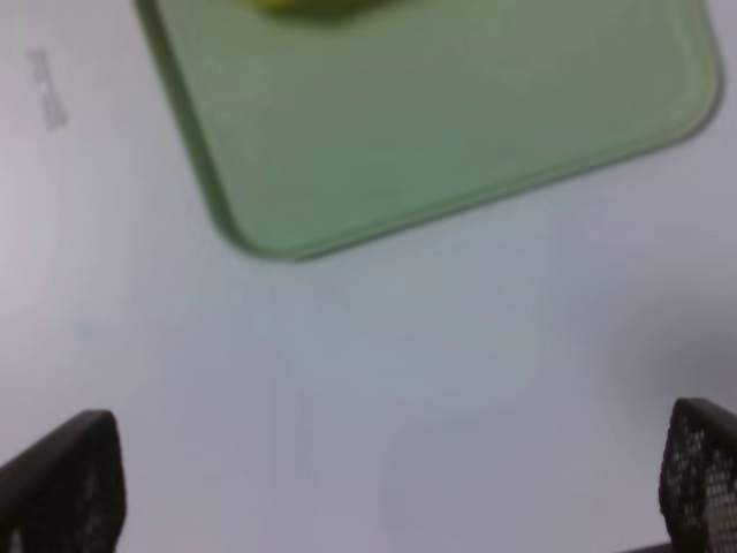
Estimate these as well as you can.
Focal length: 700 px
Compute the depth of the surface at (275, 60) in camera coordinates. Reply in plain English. Relative to the camera, the surface at (275, 60) sits at a depth of 362 mm.
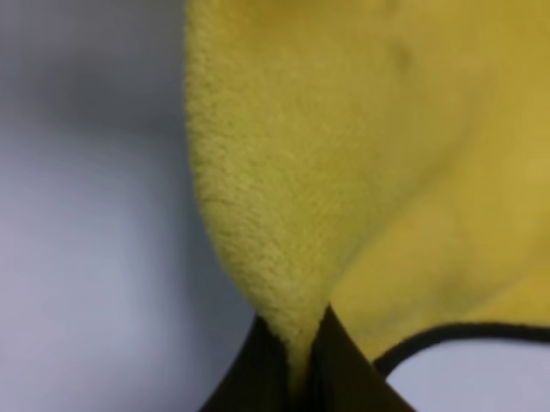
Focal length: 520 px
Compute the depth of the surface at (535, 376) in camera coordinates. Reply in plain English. Relative to the camera, the surface at (535, 376) sits at a depth of 266 mm.
